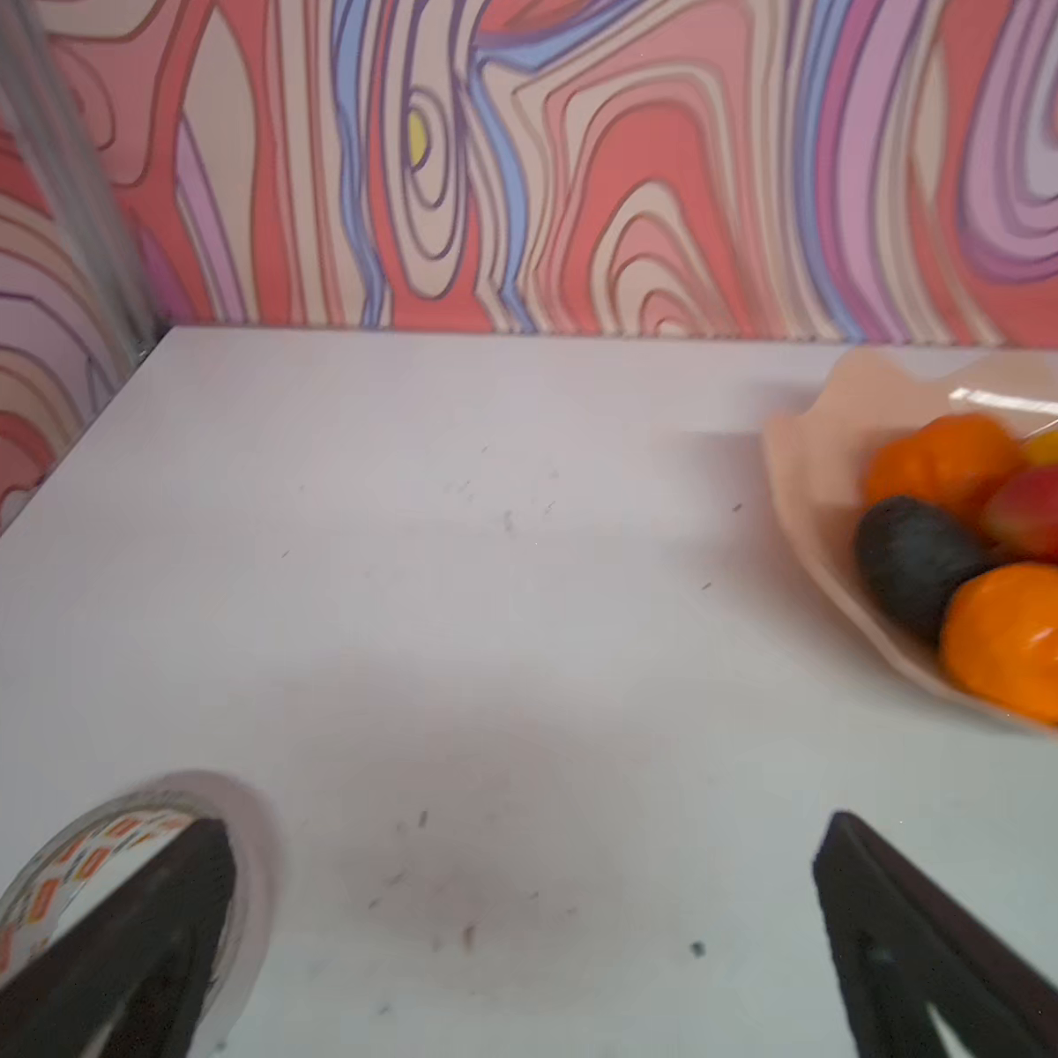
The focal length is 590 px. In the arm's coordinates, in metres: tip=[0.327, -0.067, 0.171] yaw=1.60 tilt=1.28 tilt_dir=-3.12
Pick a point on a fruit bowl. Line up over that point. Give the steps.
Fruit bowl: pixel (876, 402)
Going straight down, the gripper lands at: (499, 1041)
Error right in the image ~ 0.226 m
Error up in the image ~ 0.271 m
Image right, in the arm's axes = (cos(yaw), sin(yaw)) = (cos(1.60), sin(1.60)) = (-0.029, 1.000)
Image up, in the arm's axes = (-sin(yaw), cos(yaw)) = (-1.000, -0.029)
Move = error right * image right + error up * image up = 0.226 * (-0.029, 1.000) + 0.271 * (-1.000, -0.029) = (-0.278, 0.218) m
New position = tip + move = (0.327, -0.067) + (-0.278, 0.218) = (0.049, 0.151) m
Distance to move = sqrt((-0.278)**2 + 0.218**2) = 0.353 m
Lined up before moving (within 0.02 m)? 0.353 >= 0.02, so no
